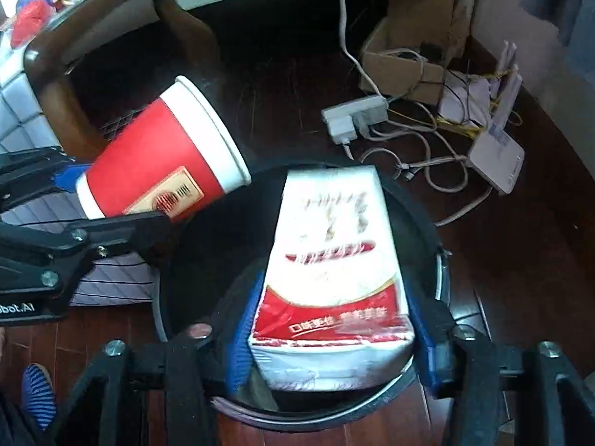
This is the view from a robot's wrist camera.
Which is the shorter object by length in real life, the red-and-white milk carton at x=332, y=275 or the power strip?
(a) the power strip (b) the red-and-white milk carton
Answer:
(b) the red-and-white milk carton
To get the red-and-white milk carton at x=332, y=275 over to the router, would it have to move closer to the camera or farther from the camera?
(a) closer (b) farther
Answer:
(b) farther
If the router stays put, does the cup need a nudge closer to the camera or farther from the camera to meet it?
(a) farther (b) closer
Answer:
(a) farther
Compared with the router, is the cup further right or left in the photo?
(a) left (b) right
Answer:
(a) left
